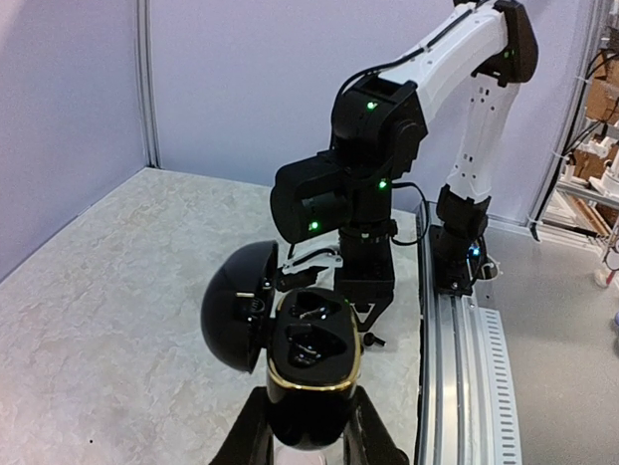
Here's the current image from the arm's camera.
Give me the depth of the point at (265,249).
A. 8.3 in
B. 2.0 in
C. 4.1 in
C. 4.1 in
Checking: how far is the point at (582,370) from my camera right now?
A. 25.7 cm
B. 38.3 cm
B. 38.3 cm
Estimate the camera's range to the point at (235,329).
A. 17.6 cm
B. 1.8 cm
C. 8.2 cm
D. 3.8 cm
C. 8.2 cm
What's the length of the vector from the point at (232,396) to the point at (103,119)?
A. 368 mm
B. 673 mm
B. 673 mm
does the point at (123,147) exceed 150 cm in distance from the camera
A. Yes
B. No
B. No
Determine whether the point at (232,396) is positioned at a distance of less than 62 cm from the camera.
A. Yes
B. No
A. Yes
